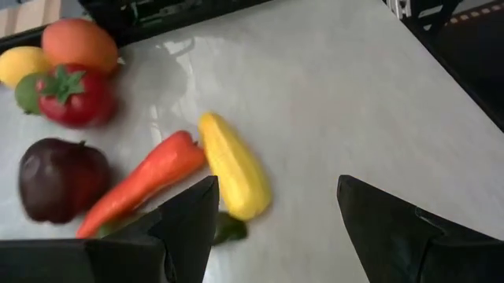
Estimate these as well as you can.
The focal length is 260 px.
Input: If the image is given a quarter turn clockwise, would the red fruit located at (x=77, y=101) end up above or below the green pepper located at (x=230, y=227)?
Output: Above.
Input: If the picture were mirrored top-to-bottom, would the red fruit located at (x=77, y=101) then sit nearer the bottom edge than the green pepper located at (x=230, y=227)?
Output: Yes.
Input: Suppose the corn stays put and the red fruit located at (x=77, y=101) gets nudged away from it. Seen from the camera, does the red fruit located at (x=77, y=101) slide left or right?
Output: Left.
